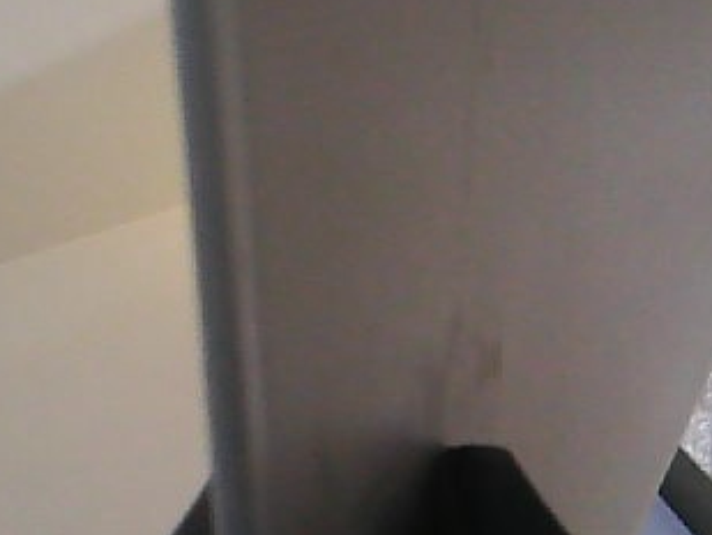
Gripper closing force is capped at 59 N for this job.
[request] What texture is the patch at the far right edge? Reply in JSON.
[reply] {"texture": "speckled"}
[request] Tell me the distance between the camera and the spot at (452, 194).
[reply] about 108 millimetres
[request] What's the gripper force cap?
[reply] 59 N
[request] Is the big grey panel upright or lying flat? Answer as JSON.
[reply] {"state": "upright"}
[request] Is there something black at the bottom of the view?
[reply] Yes, a black shape sticks up at the bottom.
